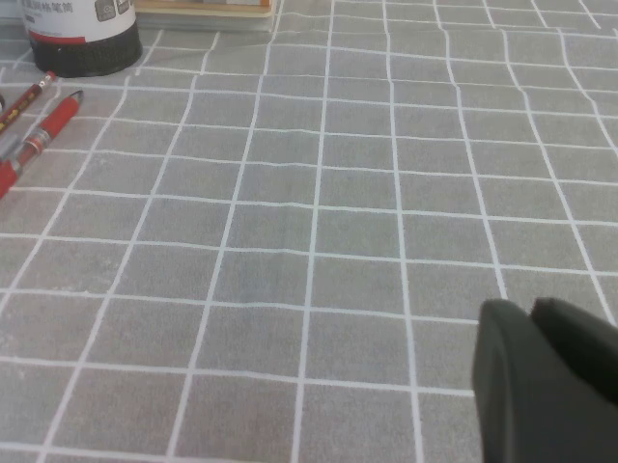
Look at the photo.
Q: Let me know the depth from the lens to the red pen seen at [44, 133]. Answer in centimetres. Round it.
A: 37 centimeters
